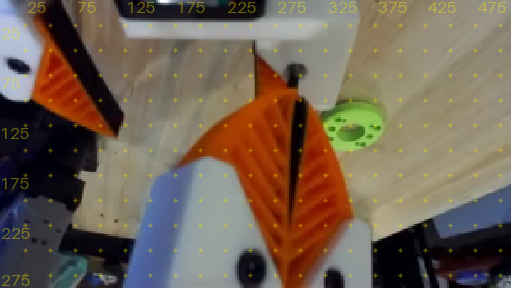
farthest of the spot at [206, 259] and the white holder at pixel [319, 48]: the white holder at pixel [319, 48]
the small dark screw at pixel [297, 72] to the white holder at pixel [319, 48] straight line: 14 mm
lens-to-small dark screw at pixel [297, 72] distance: 129 mm
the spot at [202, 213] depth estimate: 88 mm
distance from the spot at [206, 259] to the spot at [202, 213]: 13 mm
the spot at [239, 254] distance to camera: 92 mm
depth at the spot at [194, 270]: 81 mm
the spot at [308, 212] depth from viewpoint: 134 mm
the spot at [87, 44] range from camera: 340 mm
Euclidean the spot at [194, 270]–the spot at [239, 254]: 16 mm
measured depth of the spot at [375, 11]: 290 mm
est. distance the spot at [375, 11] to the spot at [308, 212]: 244 mm
